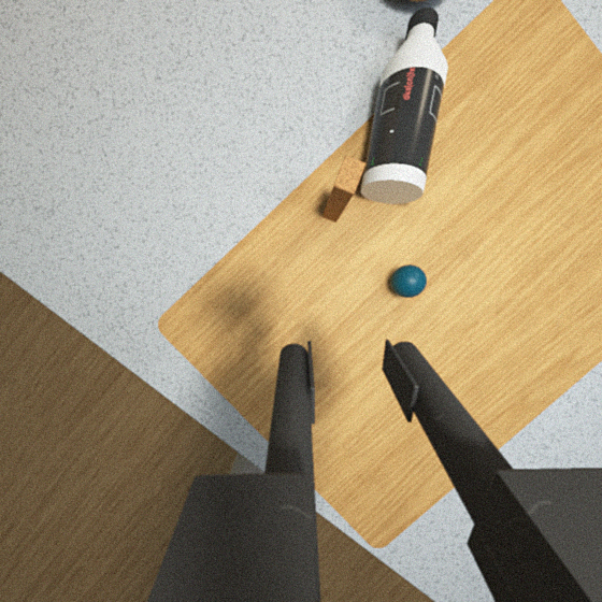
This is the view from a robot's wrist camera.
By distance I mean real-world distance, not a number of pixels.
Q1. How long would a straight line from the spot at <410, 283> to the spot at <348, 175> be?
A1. ~13.5 centimeters.

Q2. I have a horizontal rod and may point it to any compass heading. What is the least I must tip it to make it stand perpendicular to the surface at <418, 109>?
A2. ~87°.

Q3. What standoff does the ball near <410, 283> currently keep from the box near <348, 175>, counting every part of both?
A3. ~9.1 centimeters.

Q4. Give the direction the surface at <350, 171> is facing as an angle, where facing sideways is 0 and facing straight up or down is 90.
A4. ~90°.

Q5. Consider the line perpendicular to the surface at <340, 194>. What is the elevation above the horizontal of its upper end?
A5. ~1°.

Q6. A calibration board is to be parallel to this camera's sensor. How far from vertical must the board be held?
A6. ~86°.

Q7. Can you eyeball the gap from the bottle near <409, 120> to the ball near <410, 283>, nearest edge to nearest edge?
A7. ~7.2 centimeters.

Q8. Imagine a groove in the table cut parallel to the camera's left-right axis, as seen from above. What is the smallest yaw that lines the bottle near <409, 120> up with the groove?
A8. ~80°.

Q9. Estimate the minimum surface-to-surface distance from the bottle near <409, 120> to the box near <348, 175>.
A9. ~1.4 centimeters.

